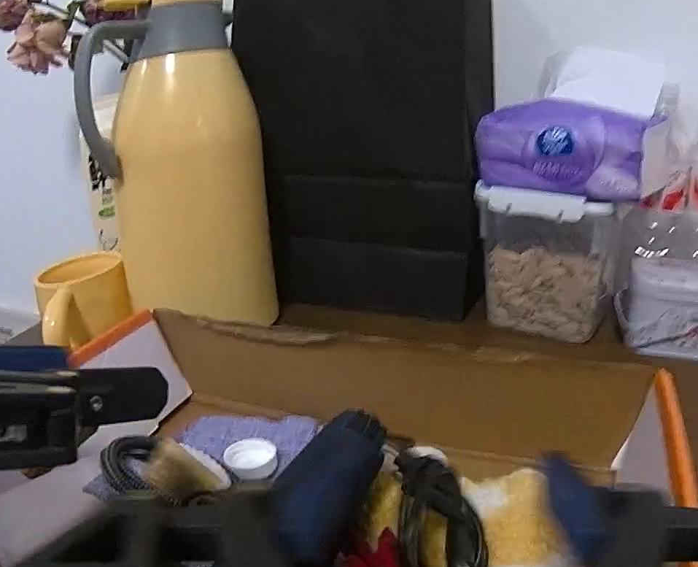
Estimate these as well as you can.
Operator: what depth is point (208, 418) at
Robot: From the viewpoint of this photo, point (208, 418) is 343 mm away.
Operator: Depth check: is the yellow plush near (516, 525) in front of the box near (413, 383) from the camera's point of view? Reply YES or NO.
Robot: YES
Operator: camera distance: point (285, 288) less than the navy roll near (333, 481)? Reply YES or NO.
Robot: NO
